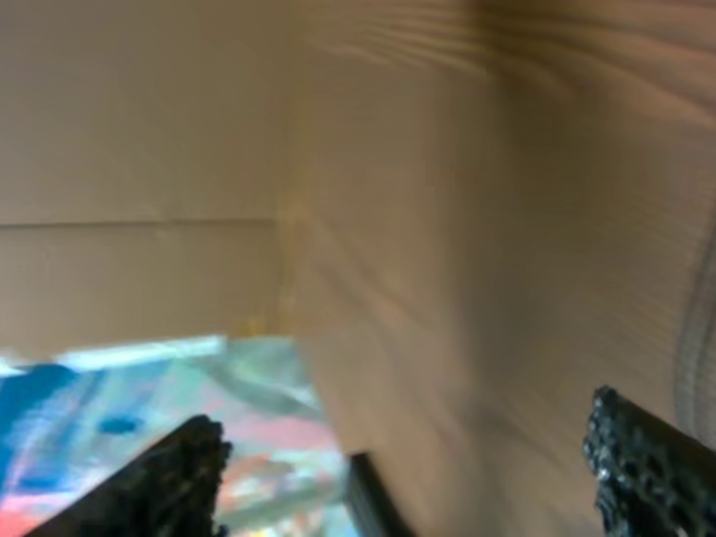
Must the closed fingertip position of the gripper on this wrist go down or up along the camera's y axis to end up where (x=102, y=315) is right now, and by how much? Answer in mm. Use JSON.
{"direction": "down", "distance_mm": 35}

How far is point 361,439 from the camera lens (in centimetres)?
52.9

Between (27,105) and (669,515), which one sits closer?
(669,515)

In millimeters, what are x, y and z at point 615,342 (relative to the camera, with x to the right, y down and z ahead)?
(119, 34, 216)

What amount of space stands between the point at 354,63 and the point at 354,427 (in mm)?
389

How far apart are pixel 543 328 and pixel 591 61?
0.447 ft

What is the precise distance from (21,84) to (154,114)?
0.467ft

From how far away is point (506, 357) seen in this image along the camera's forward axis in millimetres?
290

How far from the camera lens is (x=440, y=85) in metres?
0.34

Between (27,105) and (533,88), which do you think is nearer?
(533,88)

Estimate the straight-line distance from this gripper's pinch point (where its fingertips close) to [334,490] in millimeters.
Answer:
1111

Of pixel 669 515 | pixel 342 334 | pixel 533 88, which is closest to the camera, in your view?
pixel 669 515

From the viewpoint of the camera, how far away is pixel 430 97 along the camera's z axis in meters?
0.35

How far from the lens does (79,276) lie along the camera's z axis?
0.70m

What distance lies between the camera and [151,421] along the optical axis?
0.86 m

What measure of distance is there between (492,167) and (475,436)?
0.18 metres

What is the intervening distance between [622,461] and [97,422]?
0.91 metres

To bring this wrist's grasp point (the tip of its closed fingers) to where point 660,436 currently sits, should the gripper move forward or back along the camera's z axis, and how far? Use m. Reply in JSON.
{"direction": "back", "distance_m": 0.022}

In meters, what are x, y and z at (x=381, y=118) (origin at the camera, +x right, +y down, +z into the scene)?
(0.021, -0.133, 0.429)

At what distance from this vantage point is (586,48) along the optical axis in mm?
220

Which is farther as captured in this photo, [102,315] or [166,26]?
[102,315]

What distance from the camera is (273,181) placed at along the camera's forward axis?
2.409ft

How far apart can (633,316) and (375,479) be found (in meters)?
0.36

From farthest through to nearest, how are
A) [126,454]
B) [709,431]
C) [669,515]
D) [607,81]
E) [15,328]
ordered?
1. [126,454]
2. [15,328]
3. [607,81]
4. [709,431]
5. [669,515]

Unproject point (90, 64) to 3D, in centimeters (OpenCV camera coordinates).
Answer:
(-32.2, -24.6, 59.8)

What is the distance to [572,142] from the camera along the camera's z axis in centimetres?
23.2

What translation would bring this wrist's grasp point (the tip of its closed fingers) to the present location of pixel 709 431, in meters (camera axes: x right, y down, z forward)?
(0.131, 0.029, 0.083)
